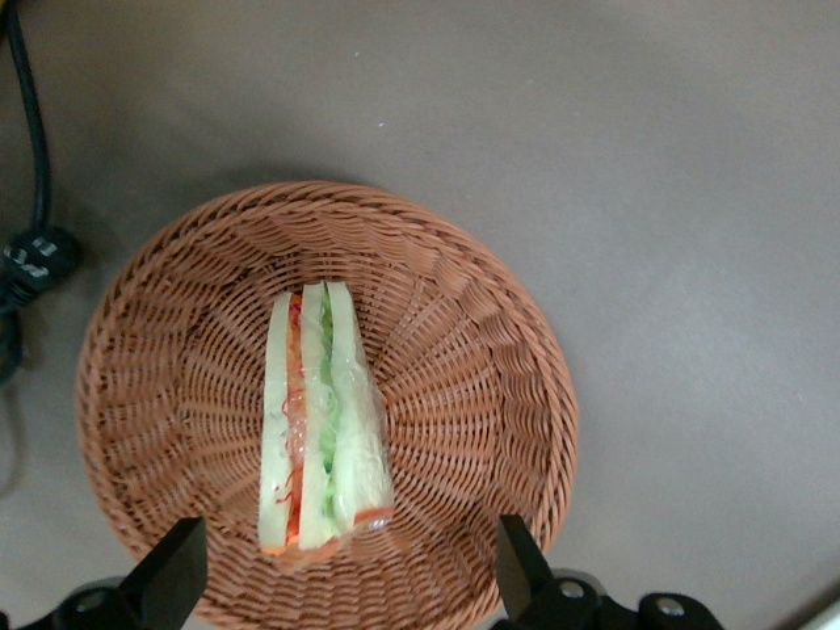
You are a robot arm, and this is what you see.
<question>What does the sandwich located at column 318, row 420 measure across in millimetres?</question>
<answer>60</answer>
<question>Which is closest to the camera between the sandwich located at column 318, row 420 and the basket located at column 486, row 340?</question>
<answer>sandwich</answer>
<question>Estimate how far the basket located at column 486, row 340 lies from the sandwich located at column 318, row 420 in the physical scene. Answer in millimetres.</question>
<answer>118</answer>
